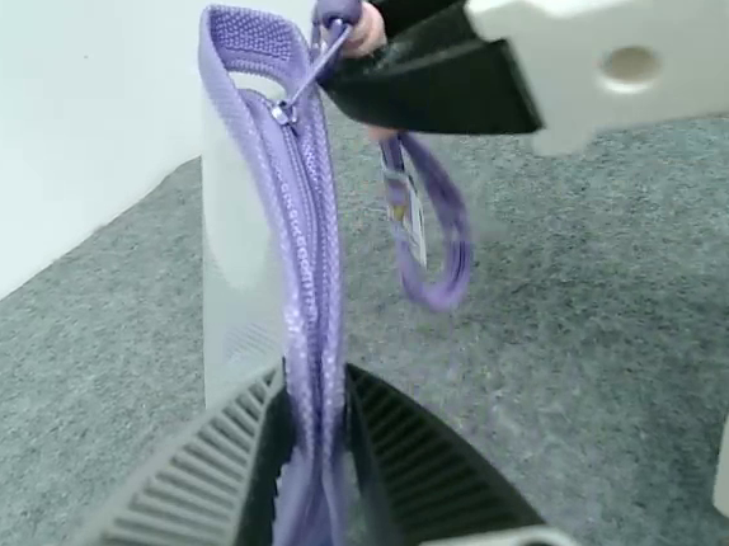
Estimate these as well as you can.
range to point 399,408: 11.5 cm
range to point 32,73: 45.6 cm
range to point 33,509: 30.4 cm
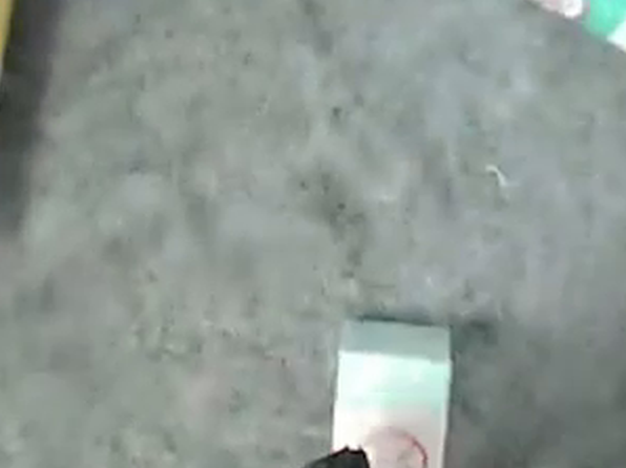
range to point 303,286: 14.4 cm
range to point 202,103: 14.0 cm
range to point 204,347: 14.7 cm
